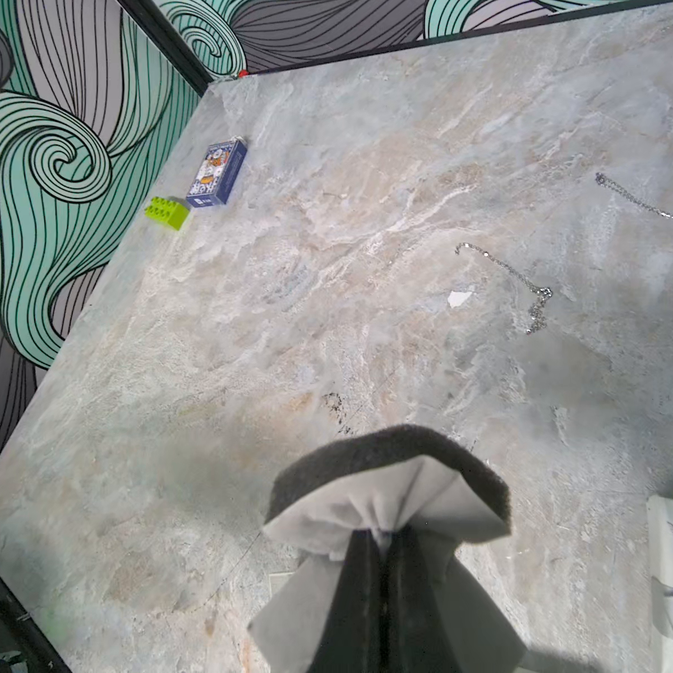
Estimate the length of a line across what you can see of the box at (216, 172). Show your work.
Real size ≈ 10.0 cm
Edge pixels: (203, 206), (231, 139)
Apparent size = sqrt((231 - 203)^2 + (206 - 139)^2) = 73 px
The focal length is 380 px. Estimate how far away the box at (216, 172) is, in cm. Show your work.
Depth = focal length * real size / apparent size = 380 * 10.0 / 73 = 52.1 cm
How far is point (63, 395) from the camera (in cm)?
48.5
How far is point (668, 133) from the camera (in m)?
0.311
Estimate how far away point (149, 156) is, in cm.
66.7
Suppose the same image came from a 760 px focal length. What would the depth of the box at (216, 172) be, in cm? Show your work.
Depth = focal length * real size / apparent size = 760 * 10.0 / 73 = 104.1 cm
